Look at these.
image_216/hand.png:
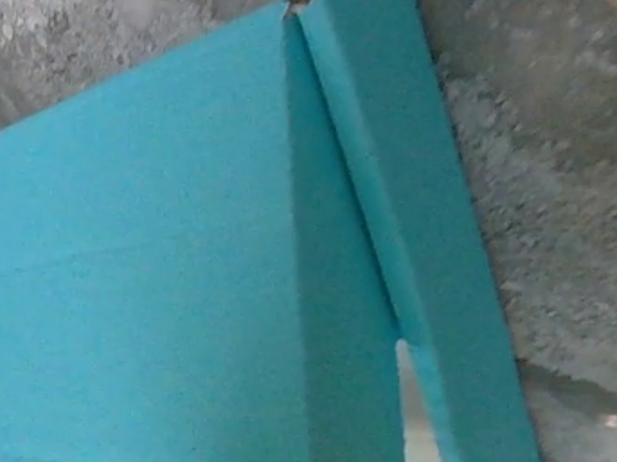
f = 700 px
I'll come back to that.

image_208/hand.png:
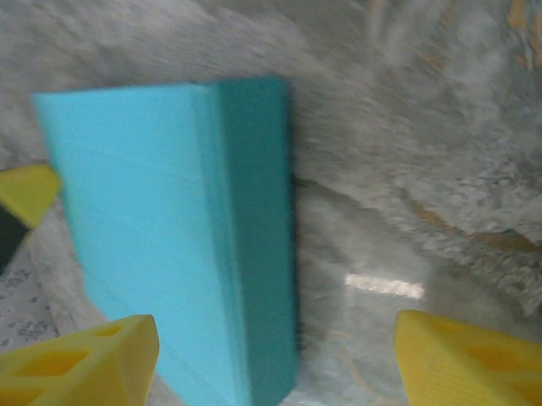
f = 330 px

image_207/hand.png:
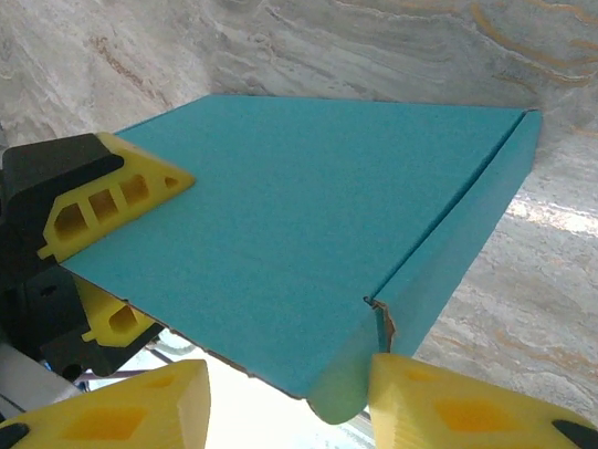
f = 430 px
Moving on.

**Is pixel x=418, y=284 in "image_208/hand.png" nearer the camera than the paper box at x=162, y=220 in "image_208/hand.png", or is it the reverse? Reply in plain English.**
The closer one is pixel x=418, y=284 in "image_208/hand.png".

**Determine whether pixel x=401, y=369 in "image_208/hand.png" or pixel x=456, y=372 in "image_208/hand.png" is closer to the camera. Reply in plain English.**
Pixel x=456, y=372 in "image_208/hand.png" is closer.

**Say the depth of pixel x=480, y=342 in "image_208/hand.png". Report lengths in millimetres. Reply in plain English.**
I'd say 71 mm.

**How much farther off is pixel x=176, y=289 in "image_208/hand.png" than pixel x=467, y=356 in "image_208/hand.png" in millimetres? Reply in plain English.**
That's about 74 mm.

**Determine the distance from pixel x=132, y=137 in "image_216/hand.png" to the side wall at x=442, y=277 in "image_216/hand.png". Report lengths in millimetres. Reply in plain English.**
Somewhere around 55 mm.

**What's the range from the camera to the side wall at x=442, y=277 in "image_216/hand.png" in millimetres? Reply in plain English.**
Estimated at 110 mm.

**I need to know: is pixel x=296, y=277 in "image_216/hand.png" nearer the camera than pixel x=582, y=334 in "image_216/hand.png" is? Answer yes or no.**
yes

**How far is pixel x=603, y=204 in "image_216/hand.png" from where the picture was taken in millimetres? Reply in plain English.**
110 mm.

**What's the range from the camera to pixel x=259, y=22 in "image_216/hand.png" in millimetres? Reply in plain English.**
I'd estimate 100 mm.

